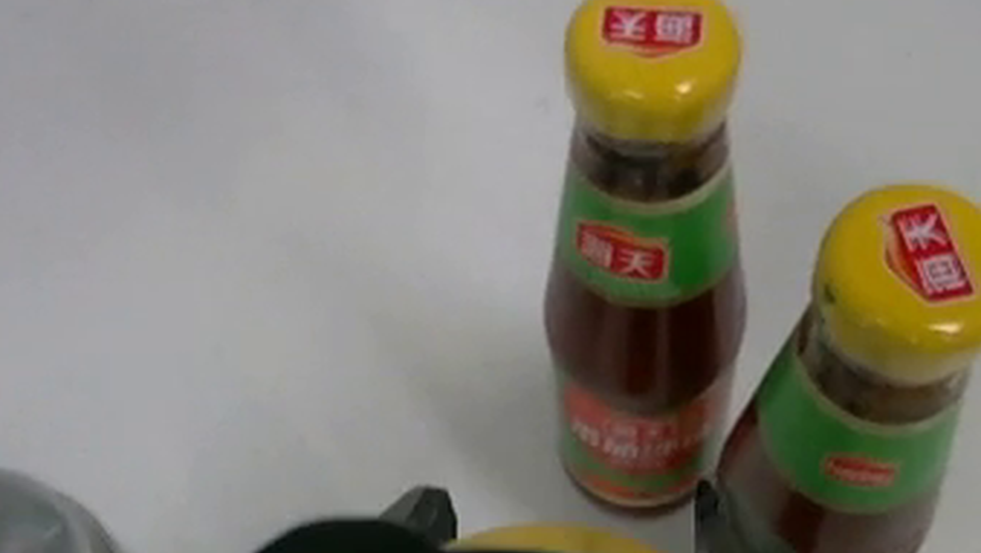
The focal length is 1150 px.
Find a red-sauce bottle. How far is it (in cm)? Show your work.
Pixel: (646, 293)
Edge pixels: (557, 244), (736, 244)
Size in the image = 736 − 557 = 179 px
Physical size ≈ 4.0 cm
Depth = focal length × physical size ÷ size in the image = 1150 × 4.0 ÷ 179 = 25.7 cm
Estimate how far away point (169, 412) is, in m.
0.38
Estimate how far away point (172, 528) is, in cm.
36.3
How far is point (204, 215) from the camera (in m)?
0.42
